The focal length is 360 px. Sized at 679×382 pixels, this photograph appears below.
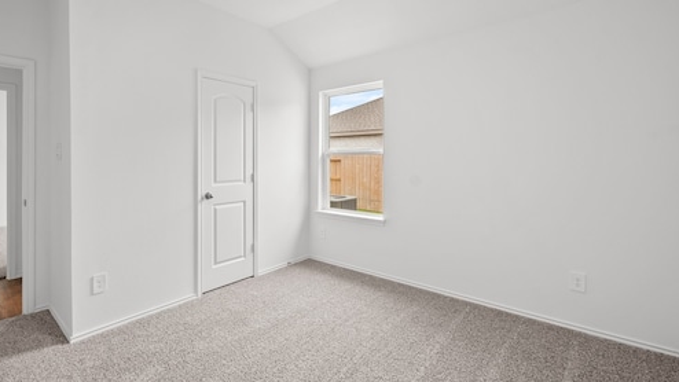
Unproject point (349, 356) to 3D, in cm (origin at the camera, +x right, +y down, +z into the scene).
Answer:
(5, 100, 224)

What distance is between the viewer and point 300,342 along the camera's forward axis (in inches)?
93.4

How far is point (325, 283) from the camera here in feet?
11.3

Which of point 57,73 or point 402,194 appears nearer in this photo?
point 57,73

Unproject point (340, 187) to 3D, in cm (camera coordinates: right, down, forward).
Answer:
(-1, -5, 412)

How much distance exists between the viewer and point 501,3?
2.67m

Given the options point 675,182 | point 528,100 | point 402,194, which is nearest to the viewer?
point 675,182

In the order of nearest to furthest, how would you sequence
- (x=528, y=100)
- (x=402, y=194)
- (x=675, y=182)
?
1. (x=675, y=182)
2. (x=528, y=100)
3. (x=402, y=194)

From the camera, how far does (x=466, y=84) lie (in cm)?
304

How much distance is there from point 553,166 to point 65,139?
3.45 m

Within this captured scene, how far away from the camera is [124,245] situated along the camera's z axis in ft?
8.29

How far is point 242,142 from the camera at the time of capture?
3391mm

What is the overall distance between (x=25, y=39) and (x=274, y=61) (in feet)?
6.77

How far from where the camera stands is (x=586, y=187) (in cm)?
260

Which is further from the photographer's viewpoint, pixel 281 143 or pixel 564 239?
pixel 281 143

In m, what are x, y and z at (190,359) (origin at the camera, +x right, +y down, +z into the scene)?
(-0.90, 1.00, 2.12)

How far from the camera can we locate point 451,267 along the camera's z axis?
10.7 feet

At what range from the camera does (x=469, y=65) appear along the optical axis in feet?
9.87

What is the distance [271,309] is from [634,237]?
99.7 inches

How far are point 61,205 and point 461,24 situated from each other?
337 centimetres

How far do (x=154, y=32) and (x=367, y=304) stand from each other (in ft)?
9.06

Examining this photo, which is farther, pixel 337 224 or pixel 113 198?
pixel 337 224

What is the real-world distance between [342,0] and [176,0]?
1.39 m
